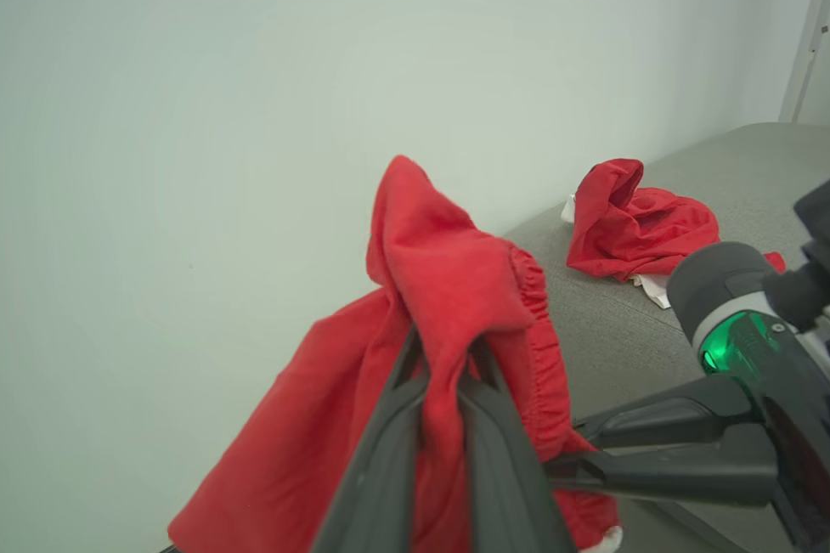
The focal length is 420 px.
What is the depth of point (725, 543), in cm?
49.8
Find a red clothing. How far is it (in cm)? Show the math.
Location: (641, 228)
Endpoints: (575, 213), (717, 232)
Apparent size = √((717 - 575)² + (232 - 213)²) = 143 px
Physical size ≈ 16.3 cm
Depth = focal length · physical size / apparent size = 420 · 16.3 / 143 = 47.9 cm
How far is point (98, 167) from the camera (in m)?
0.365
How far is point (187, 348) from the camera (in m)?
0.480
